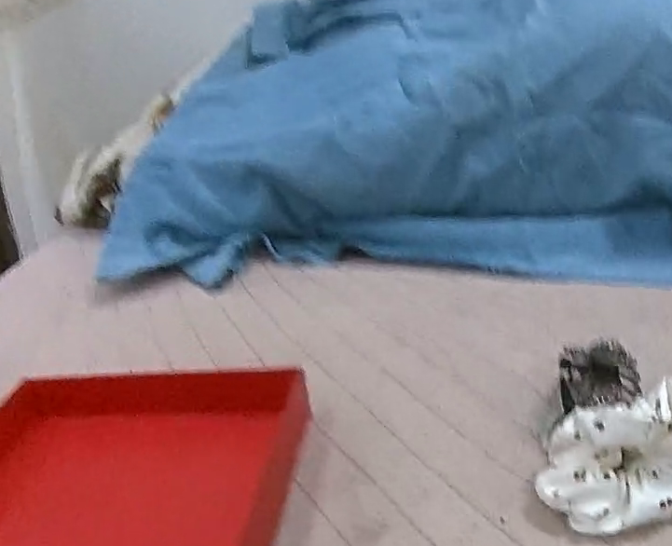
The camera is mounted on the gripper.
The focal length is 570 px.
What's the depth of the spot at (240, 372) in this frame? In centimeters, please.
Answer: I'd say 36.1 cm.
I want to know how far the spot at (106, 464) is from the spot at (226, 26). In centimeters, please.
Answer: 85.3 cm or so.
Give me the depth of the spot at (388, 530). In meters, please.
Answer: The spot at (388, 530) sits about 0.263 m away.
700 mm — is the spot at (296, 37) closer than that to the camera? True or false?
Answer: False
